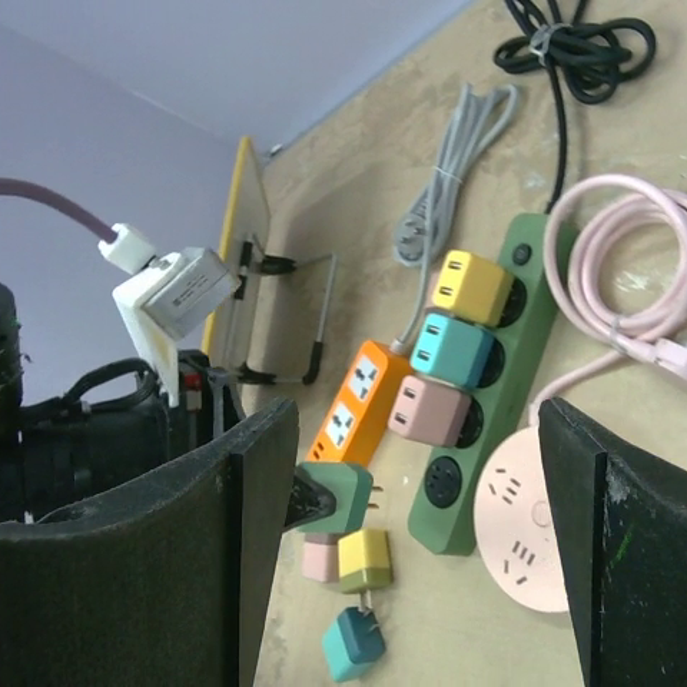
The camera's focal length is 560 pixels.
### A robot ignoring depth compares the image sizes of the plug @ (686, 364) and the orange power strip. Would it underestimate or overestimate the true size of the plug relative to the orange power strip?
overestimate

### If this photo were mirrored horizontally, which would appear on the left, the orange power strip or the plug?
the plug

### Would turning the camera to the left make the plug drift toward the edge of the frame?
yes

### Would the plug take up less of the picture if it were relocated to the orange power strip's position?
yes

